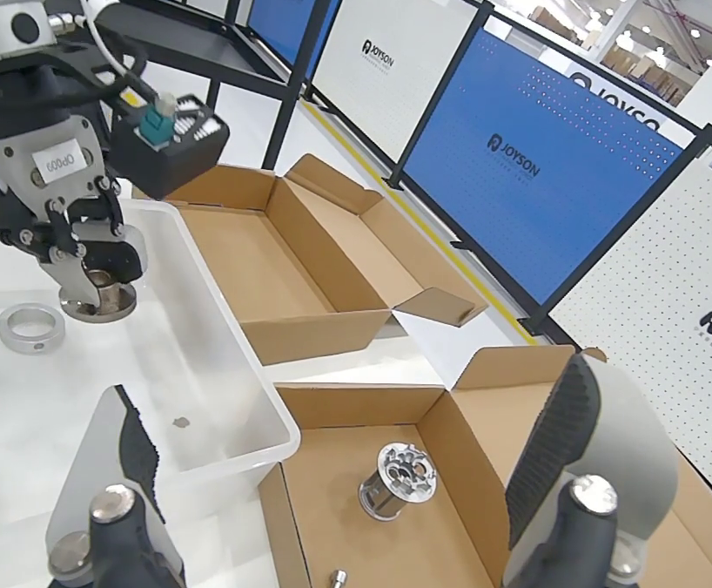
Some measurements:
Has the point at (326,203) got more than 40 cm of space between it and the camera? yes
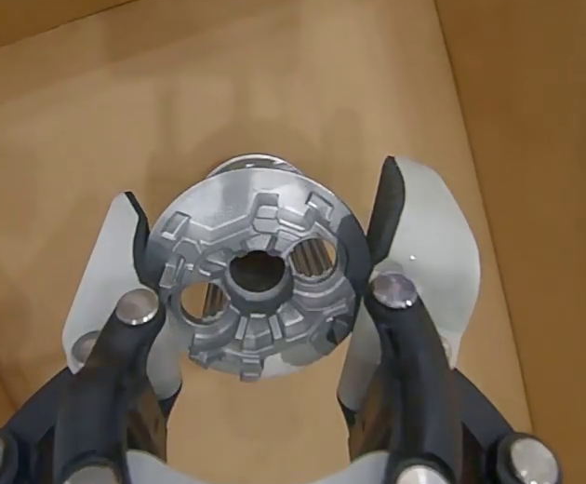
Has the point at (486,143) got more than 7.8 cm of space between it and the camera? yes
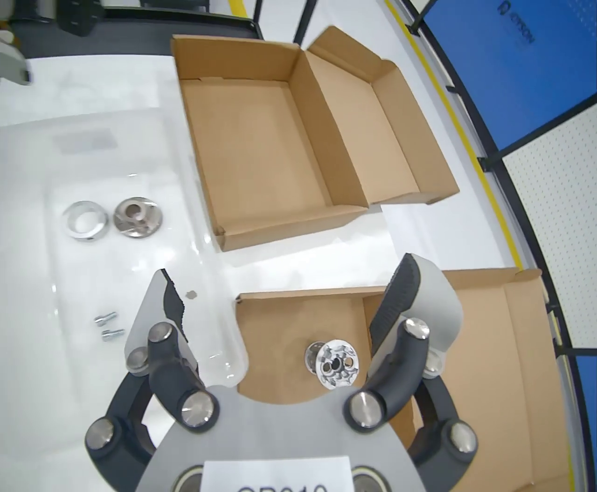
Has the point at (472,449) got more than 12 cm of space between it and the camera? no
